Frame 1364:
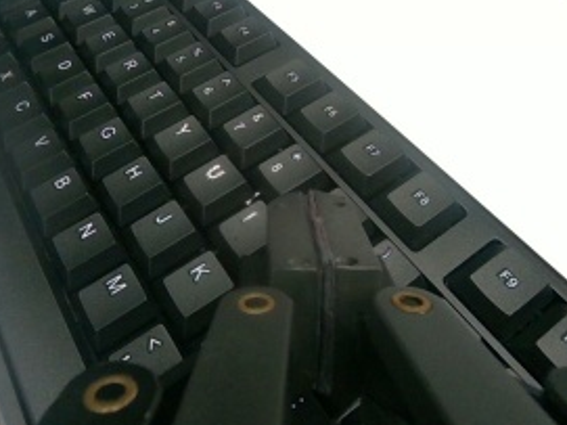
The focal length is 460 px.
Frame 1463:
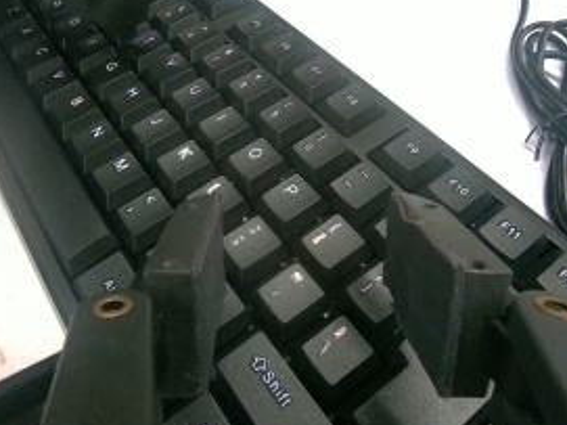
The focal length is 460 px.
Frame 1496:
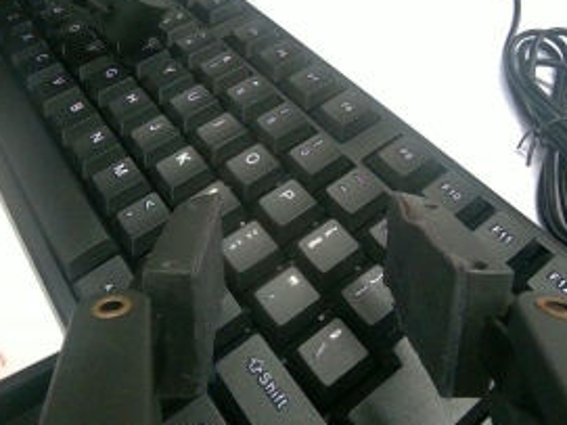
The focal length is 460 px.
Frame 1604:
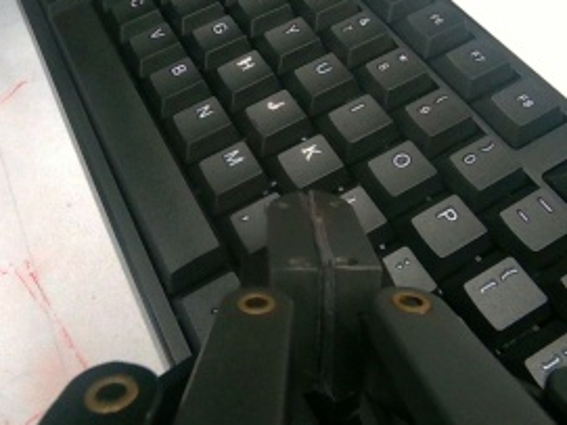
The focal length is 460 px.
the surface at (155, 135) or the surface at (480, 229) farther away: The surface at (155, 135).
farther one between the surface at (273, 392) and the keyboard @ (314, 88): The keyboard @ (314, 88).
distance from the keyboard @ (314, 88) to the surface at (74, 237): 85 millimetres.
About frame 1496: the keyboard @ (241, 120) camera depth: 164 millimetres.
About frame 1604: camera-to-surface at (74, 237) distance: 135 millimetres.
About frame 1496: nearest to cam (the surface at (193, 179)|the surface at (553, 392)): The surface at (553, 392).
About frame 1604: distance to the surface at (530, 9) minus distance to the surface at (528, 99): 49 millimetres.
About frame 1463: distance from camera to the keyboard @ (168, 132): 152 millimetres.
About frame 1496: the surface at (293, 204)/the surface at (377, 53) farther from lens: The surface at (377, 53).
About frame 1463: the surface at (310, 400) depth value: 107 millimetres.
